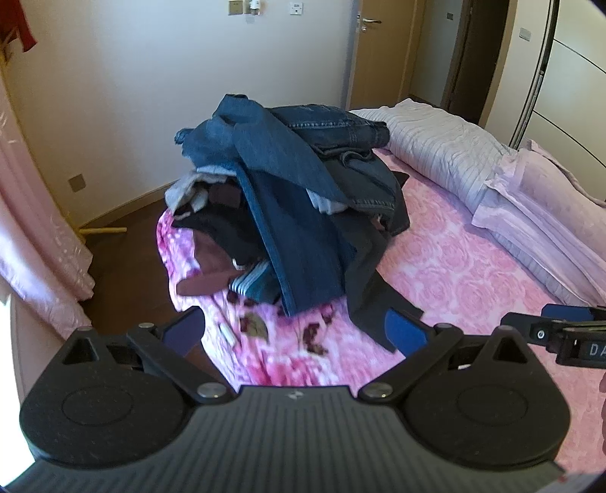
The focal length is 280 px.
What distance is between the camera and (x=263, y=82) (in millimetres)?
1538

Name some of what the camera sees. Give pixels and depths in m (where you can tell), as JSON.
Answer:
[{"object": "pink rose-print bed", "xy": [473, 273], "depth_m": 0.691}, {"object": "pink curtain", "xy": [38, 227]}, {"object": "folded pale quilt", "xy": [447, 151], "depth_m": 0.850}, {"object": "dark trouser leg", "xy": [363, 273], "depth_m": 0.547}]

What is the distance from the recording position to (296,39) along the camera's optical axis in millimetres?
1435

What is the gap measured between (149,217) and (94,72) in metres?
0.91

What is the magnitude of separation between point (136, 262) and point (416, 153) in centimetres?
136.9

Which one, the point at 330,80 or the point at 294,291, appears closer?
the point at 294,291

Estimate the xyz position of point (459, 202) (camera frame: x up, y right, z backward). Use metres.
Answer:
(0.171, 0.560, -0.888)

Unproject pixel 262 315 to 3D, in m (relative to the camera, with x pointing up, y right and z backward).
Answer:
(-0.129, -0.080, -0.547)

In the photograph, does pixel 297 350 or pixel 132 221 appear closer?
pixel 297 350

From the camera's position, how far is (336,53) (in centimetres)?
167.2

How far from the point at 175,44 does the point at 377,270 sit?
143.8 centimetres

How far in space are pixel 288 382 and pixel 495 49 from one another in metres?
4.45

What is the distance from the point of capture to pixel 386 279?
662 millimetres

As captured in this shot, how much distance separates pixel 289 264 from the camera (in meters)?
0.48

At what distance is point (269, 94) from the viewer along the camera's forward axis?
1.63m

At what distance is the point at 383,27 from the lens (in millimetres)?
1593

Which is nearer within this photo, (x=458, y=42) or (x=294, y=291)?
(x=294, y=291)

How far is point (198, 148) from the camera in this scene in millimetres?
451
